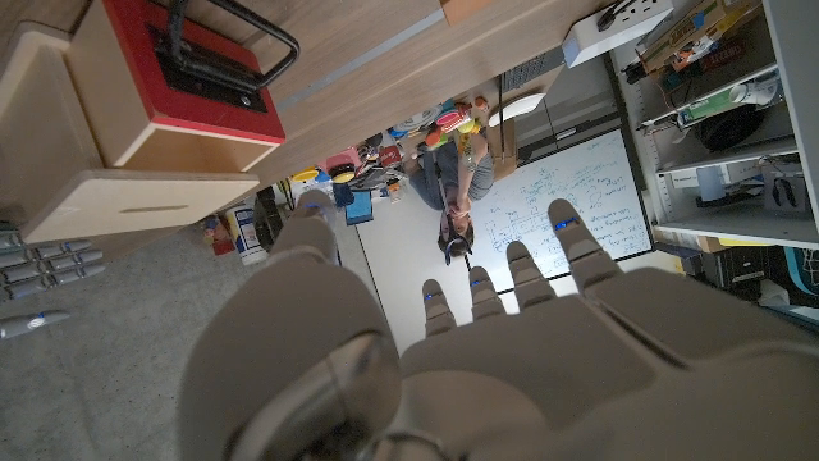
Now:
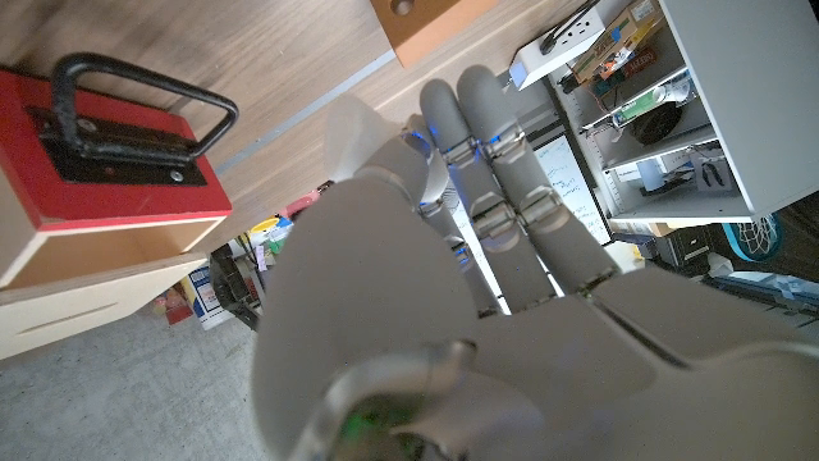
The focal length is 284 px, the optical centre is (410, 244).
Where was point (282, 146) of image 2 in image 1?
[330, 95]
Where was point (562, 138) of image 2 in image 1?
[616, 133]
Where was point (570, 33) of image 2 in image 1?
[632, 10]
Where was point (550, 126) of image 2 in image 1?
[606, 117]
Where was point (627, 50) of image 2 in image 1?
[709, 39]
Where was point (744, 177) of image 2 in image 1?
out of view
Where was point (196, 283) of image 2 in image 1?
[240, 222]
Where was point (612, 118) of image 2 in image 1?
[677, 116]
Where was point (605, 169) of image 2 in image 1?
[660, 172]
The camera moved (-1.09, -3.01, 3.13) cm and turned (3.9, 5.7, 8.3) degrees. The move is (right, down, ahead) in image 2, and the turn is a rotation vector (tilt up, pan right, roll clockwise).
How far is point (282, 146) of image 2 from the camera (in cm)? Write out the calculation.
Match in image 1: (330, 95)
Lens distortion: small, but non-square pixels can throw off triangulation
Depth by eye: about 39.6 cm
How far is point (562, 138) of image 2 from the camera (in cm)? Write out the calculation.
Match in image 1: (616, 133)
Lens distortion: small, but non-square pixels can throw off triangulation
Depth by eye: about 196.5 cm
